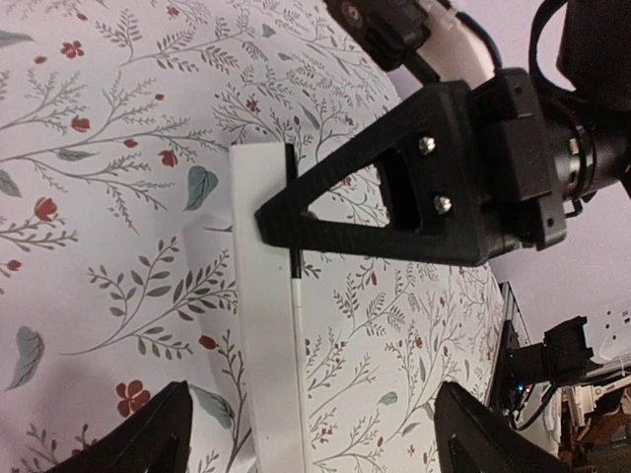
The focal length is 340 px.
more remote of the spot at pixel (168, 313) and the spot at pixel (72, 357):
The spot at pixel (168, 313).
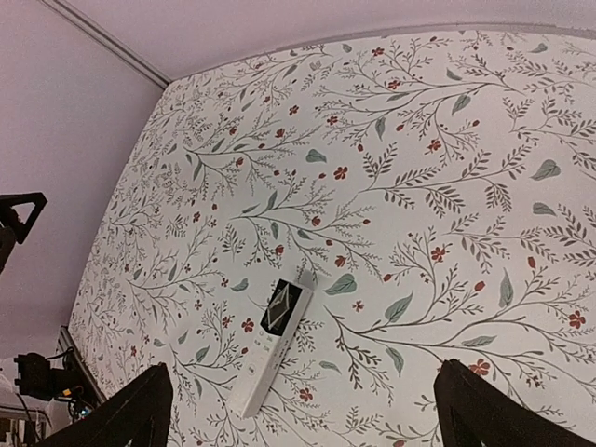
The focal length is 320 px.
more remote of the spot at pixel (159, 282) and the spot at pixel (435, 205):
The spot at pixel (159, 282).
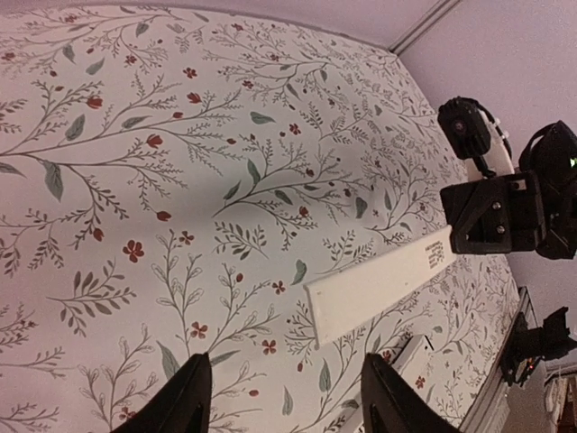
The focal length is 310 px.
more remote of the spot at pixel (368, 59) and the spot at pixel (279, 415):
The spot at pixel (368, 59).
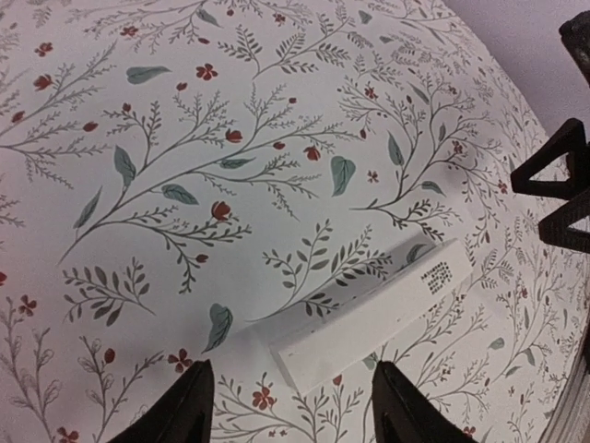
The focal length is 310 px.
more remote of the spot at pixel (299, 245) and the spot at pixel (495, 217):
The spot at pixel (495, 217).
